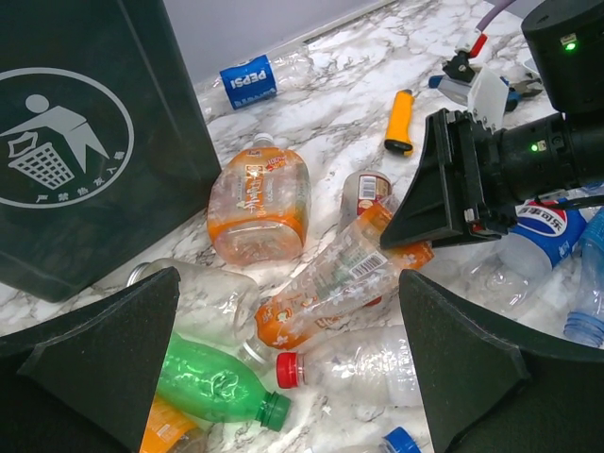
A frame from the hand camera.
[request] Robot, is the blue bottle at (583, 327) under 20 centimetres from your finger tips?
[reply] no
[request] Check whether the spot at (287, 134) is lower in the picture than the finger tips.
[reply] no
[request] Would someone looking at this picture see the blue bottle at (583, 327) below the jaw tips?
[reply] yes
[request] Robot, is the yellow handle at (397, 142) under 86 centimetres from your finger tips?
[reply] yes
